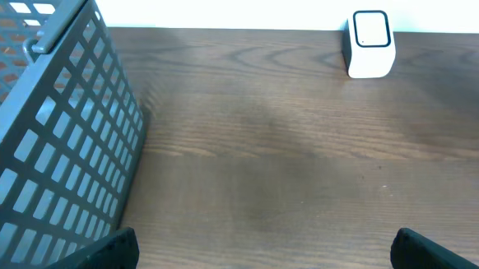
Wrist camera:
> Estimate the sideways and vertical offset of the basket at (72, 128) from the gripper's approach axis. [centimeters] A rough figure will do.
20 cm left; 3 cm down
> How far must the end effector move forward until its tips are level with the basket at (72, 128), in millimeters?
~181 mm
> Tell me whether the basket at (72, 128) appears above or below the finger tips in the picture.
above
